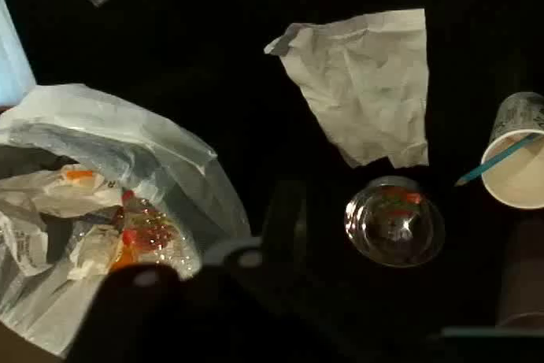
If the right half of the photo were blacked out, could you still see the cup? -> no
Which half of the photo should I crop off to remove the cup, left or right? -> right
